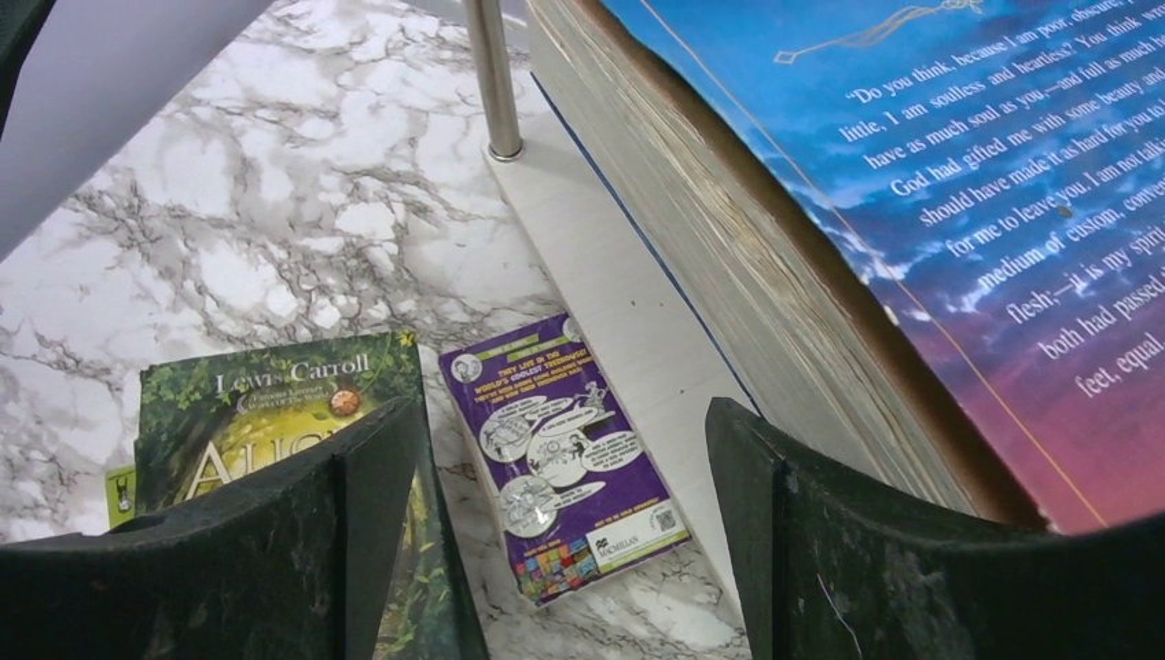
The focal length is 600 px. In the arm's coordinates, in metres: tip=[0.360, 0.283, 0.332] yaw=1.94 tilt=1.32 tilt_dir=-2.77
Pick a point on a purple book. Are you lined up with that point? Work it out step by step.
Purple book: at (584, 508)
Where the gripper would land if lowered straight down: (577, 538)
Gap right in the picture ≈ 0.005 m
Gap up in the picture ≈ 0.022 m
Picture right, in the arm's axes = (cos(yaw), sin(yaw)) = (cos(1.94), sin(1.94)) = (-0.361, 0.933)
Picture up, in the arm's axes = (-sin(yaw), cos(yaw)) = (-0.933, -0.361)
Move = gap right × picture right + gap up × picture up = 0.005 × (-0.361, 0.933) + 0.022 × (-0.933, -0.361) = (-0.022, -0.003) m
Goal = tip + move = (0.360, 0.283) + (-0.022, -0.003) = (0.338, 0.280) m
Length of the move = √((-0.022)² + (-0.003)²) = 0.022 m
Lined up (within 0.02 m)? 0.022 ≥ 0.02, so no
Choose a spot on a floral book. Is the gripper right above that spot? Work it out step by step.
Floral book: at (245, 406)
Where the gripper would land if lowered straight down: (577, 538)
Gap right in the picture ≈ -0.185 m
Gap up in the picture ≈ 0.060 m
Picture right, in the arm's axes = (cos(yaw), sin(yaw)) = (cos(1.94), sin(1.94)) = (-0.361, 0.933)
Picture up, in the arm's axes = (-sin(yaw), cos(yaw)) = (-0.933, -0.361)
Move = gap right × picture right + gap up × picture up = -0.185 × (-0.361, 0.933) + 0.060 × (-0.933, -0.361) = (0.011, -0.194) m
Goal = tip + move = (0.360, 0.283) + (0.011, -0.194) = (0.371, 0.089) m
Length of the move = √(0.011² + (-0.194)²) = 0.194 m
Lined up (within 0.02 m)? 0.194 ≥ 0.02, so no
